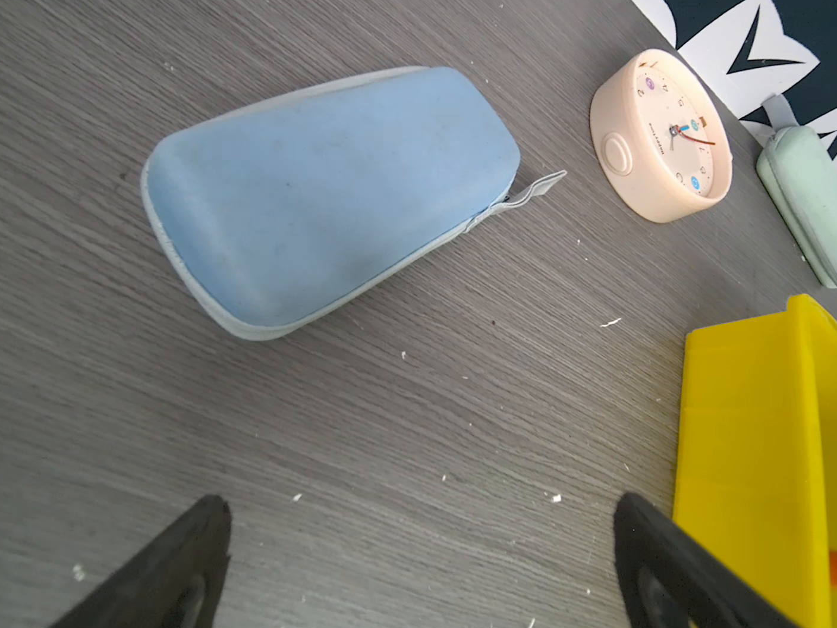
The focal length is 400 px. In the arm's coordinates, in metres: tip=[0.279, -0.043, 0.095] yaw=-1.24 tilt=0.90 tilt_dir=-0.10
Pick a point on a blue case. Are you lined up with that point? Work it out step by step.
Blue case: at (301, 194)
Where the gripper would land if lowered straight down: (314, 494)
Offset right in the picture ≈ -0.023 m
Offset up in the picture ≈ 0.099 m
Picture right, in the arm's axes = (cos(yaw), sin(yaw)) = (cos(-1.24), sin(-1.24)) = (0.325, -0.946)
Picture up, in the arm's axes = (-sin(yaw), cos(yaw)) = (0.946, 0.325)
Move = offset right × picture right + offset up × picture up = -0.023 × (0.325, -0.946) + 0.099 × (0.946, 0.325) = (0.086, 0.054) m
Goal = tip + move = (0.279, -0.043) + (0.086, 0.054) = (0.365, 0.011) m
Distance to move = √(0.086² + 0.054²) = 0.102 m
Lined up (within 0.02 m)? 0.102 ≥ 0.02, so no
